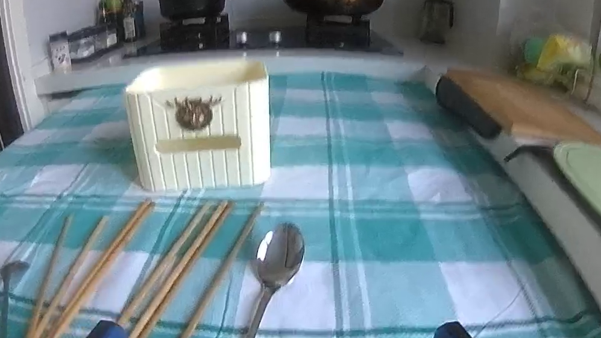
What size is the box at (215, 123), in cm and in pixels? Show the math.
Real size ≈ 15.5 cm
Opposite edges: (130, 130), (269, 120)
Apparent size = √((269 - 130)² + (130 - 120)²) = 139 px
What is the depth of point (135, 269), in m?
0.317
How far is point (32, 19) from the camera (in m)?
0.752
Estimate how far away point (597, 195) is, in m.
0.273
